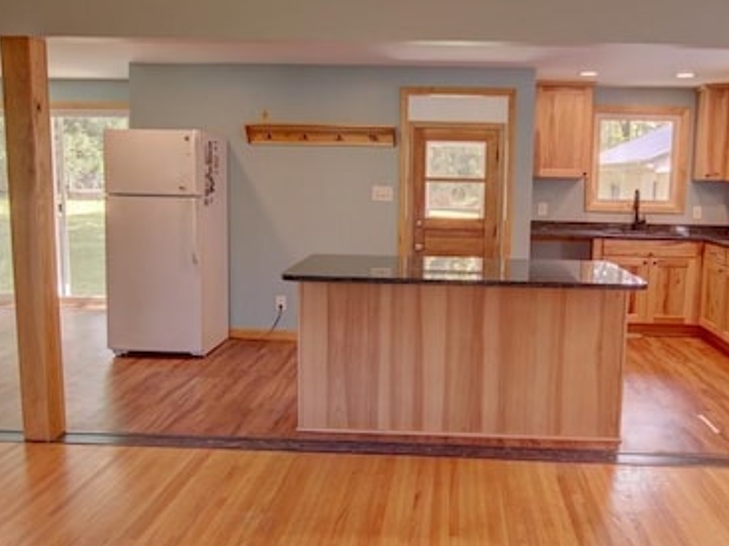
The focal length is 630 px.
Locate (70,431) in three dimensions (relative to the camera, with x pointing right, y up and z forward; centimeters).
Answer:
(-155, -85, 356)

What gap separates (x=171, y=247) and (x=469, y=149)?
2.42 metres

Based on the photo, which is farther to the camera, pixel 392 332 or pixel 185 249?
pixel 185 249

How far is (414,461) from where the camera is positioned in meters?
3.10

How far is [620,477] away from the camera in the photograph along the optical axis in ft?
9.43

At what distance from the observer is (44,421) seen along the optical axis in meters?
3.43

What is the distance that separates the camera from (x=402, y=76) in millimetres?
4972

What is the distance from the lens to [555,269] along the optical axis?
11.2ft

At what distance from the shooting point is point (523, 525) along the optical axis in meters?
2.51

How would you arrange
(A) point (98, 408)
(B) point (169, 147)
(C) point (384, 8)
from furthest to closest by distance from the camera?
(B) point (169, 147) > (A) point (98, 408) > (C) point (384, 8)

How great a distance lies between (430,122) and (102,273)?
3818 millimetres

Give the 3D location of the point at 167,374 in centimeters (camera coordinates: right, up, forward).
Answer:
(-133, -70, 452)

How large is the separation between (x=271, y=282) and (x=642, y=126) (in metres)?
3.75

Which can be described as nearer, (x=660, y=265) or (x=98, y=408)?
(x=98, y=408)

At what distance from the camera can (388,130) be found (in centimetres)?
501

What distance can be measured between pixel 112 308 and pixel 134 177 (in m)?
0.99

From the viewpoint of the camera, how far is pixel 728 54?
3.89 m

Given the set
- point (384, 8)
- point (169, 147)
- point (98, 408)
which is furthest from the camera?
point (169, 147)

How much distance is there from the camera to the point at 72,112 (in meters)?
6.47

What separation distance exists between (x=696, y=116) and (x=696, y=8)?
10.8 feet

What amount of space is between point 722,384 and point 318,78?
3.79 m

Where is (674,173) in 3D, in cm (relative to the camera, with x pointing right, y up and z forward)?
(296, 95, 569)
